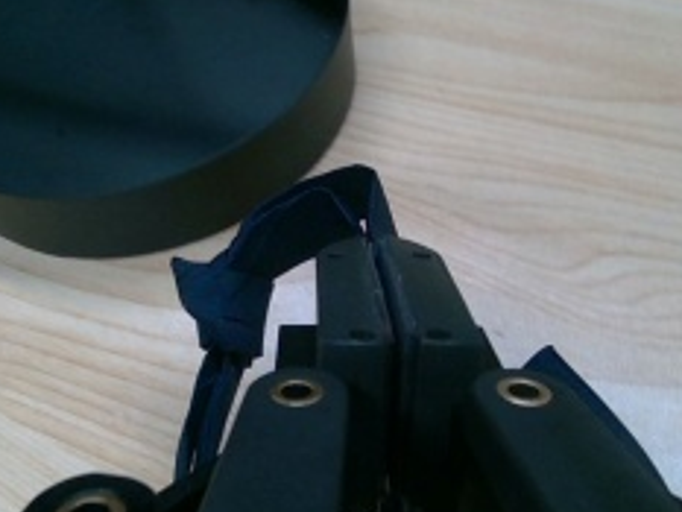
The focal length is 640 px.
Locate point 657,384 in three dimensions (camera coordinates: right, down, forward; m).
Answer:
(0.077, 0.031, 0.156)

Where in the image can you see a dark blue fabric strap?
(267, 261)

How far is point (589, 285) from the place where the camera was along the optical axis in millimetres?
173

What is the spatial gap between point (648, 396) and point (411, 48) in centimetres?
14.5

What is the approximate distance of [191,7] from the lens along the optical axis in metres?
0.26

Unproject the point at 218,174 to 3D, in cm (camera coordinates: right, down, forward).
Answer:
(-3.4, -2.2, 17.4)

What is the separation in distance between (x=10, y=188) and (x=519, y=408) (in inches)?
7.78

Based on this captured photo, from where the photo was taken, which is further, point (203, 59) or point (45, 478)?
point (203, 59)

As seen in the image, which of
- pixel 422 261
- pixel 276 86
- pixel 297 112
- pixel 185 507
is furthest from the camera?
pixel 276 86

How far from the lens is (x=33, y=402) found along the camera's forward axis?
0.549ft

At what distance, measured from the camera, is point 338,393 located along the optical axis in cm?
7.2

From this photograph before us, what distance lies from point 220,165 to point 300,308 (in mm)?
45

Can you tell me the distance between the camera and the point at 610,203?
0.19m

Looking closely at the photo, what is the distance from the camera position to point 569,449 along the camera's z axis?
0.205 feet

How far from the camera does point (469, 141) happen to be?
20.6cm

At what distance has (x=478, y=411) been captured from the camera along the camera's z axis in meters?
0.07

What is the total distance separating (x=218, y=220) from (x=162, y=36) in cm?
10.3

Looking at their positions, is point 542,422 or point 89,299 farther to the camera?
point 89,299
